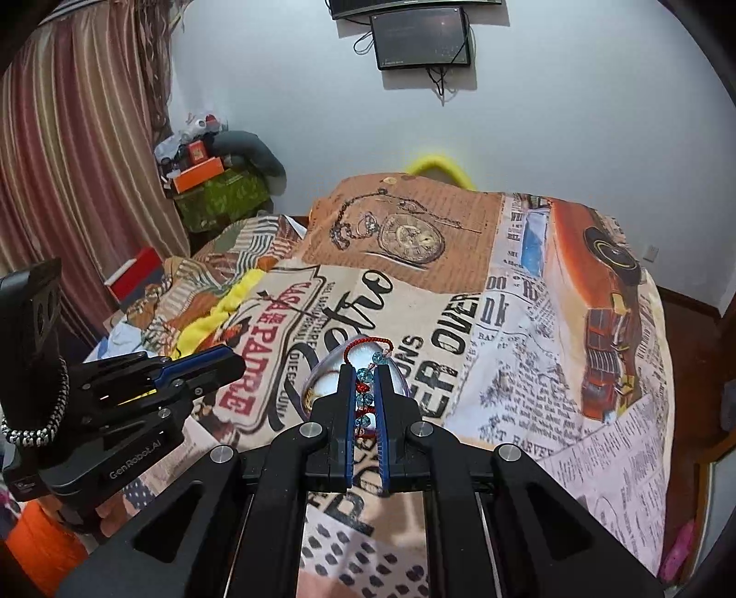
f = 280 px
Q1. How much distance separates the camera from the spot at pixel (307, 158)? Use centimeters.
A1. 144

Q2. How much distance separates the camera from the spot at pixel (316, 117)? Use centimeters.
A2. 125

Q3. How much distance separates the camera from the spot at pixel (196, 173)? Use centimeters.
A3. 120

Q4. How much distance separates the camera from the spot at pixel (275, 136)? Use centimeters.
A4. 141

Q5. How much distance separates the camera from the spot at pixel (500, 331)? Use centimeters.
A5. 32

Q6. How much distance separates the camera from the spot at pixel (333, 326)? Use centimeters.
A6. 35

